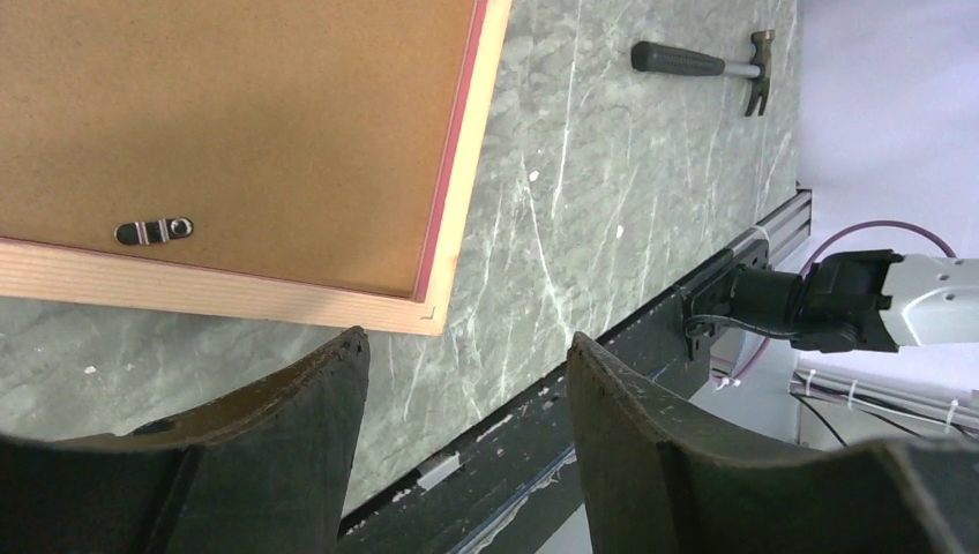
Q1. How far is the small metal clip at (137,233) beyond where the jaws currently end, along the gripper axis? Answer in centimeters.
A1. 3.4

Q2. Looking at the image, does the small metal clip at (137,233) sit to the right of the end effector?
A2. No

